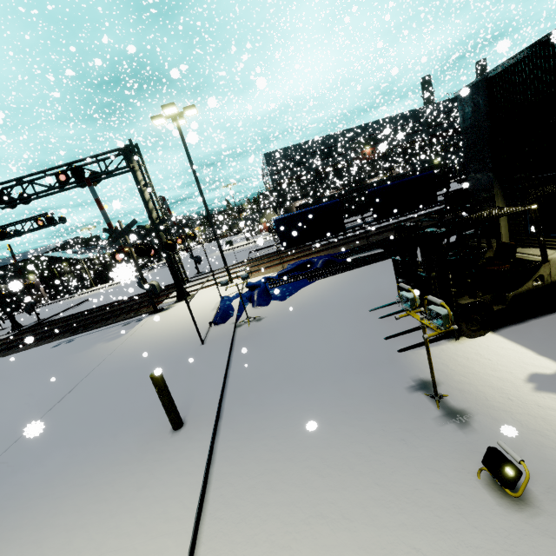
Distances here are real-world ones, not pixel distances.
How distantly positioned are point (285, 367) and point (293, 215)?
11061 mm

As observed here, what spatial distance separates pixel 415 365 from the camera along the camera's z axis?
520 cm

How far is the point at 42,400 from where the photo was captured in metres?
9.01

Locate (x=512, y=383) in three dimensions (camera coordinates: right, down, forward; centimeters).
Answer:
(352, 159, 418)

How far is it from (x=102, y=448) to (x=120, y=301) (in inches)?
858

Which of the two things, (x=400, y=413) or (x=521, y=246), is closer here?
(x=400, y=413)

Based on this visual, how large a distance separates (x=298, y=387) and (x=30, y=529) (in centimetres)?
447

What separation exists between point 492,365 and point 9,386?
53.1 ft

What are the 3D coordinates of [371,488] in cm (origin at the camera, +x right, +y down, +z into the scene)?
(111, 250, 330)

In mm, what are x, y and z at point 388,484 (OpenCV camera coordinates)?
(1314, 2448, 3299)

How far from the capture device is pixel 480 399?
4.05m

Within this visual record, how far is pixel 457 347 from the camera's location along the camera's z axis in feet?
17.5

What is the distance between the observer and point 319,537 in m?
2.98

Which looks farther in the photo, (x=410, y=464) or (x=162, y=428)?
(x=162, y=428)

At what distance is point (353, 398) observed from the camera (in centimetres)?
483

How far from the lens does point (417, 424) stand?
396 cm

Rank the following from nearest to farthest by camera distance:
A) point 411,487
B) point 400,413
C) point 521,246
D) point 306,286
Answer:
point 411,487 < point 400,413 < point 521,246 < point 306,286

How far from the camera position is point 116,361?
961 cm

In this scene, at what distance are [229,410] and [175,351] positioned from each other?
4231 mm

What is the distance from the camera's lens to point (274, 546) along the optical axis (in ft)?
9.89

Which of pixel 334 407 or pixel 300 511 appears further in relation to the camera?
pixel 334 407

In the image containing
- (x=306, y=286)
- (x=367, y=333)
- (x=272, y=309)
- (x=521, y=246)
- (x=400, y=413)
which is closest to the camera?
(x=400, y=413)

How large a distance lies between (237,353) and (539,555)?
6.46 meters
